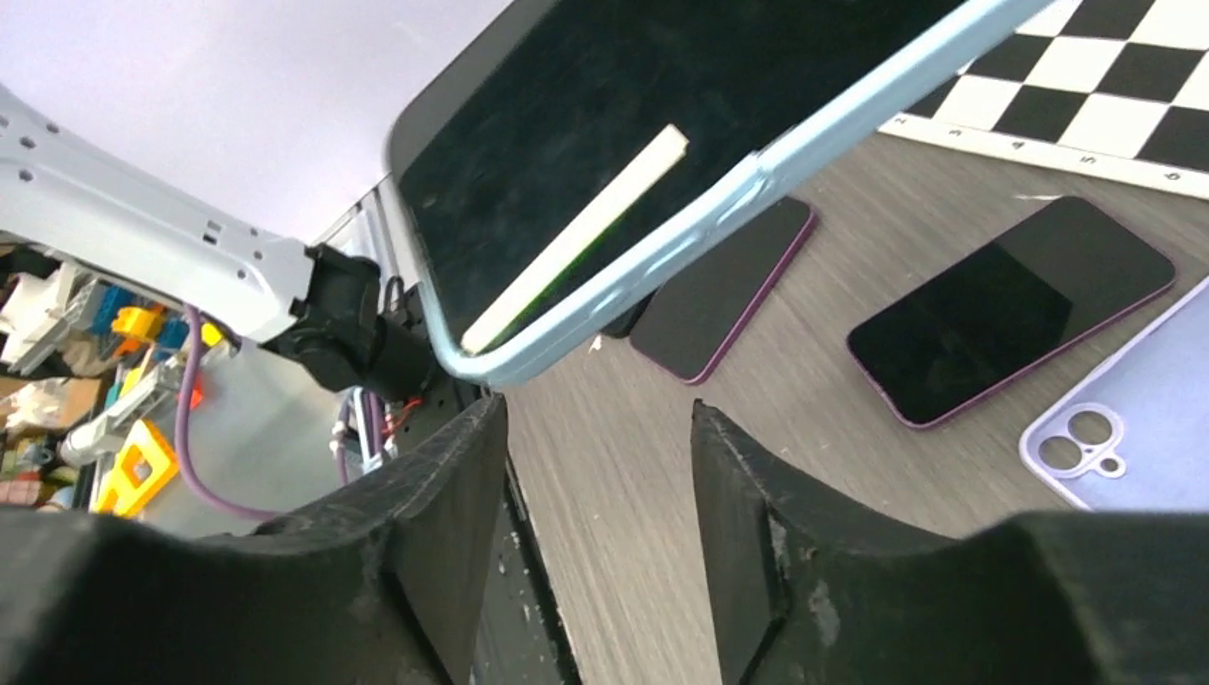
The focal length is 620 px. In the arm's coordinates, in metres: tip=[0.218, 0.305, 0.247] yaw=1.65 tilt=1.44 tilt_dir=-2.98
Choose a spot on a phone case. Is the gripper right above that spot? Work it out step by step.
Phone case: at (1139, 471)
Where the gripper would land: (595, 414)
Offset right in the picture ≈ 0.147 m
Offset up in the picture ≈ 0.029 m, ignoring height (the point only appears below the landing spot because of the viewpoint)
Picture right, in the arm's axes = (cos(yaw), sin(yaw)) = (cos(1.65), sin(1.65)) = (-0.079, 0.997)
Picture up, in the arm's axes = (-sin(yaw), cos(yaw)) = (-0.997, -0.079)
Move = offset right · picture right + offset up · picture up = 0.147 · (-0.079, 0.997) + 0.029 · (-0.997, -0.079) = (-0.041, 0.144) m
Goal = tip + move = (0.218, 0.305) + (-0.041, 0.144) = (0.177, 0.449) m
Length of the move = √((-0.041)² + 0.144²) = 0.150 m
Lined up (within 0.02 m)? 0.150 ≥ 0.02, so no
